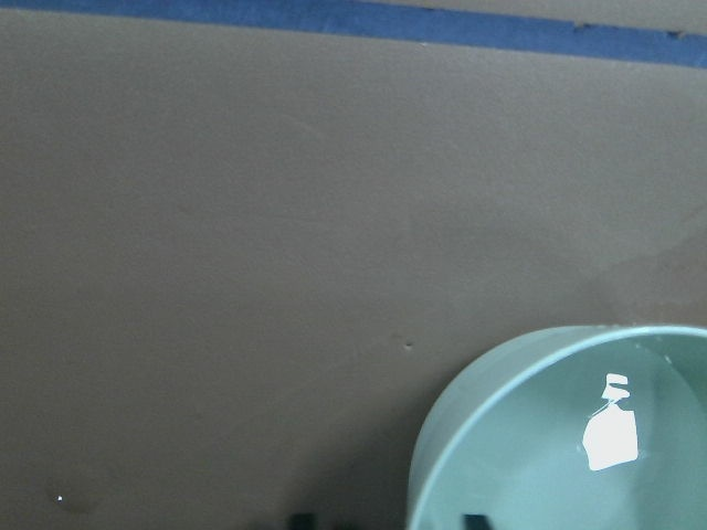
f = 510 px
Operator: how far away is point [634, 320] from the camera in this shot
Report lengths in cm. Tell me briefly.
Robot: Estimated at 16.7 cm.
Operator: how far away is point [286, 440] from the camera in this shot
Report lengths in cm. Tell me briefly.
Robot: Estimated at 16.0 cm.
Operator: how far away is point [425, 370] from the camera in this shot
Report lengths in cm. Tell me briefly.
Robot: Estimated at 16.2 cm.
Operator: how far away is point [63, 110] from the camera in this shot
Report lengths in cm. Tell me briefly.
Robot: Estimated at 14.2 cm.
